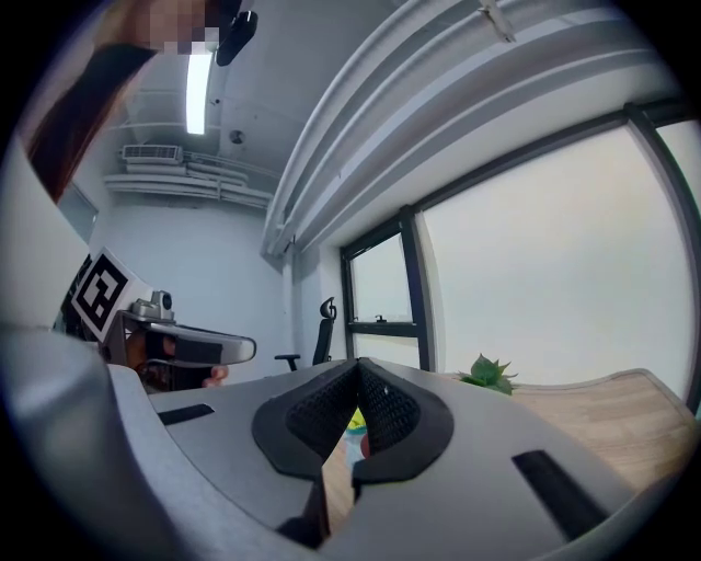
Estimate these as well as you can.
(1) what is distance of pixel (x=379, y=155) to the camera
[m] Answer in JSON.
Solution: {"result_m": 0.94}
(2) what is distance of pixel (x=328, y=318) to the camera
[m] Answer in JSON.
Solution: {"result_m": 1.34}
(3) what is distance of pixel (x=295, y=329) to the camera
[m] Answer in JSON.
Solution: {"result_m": 2.02}
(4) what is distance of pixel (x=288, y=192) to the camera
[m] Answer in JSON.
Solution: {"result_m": 1.17}
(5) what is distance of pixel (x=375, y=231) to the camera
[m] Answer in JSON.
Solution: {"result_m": 1.47}
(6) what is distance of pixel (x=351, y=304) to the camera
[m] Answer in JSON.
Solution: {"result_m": 1.72}
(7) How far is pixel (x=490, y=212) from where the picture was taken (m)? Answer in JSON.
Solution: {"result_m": 0.76}
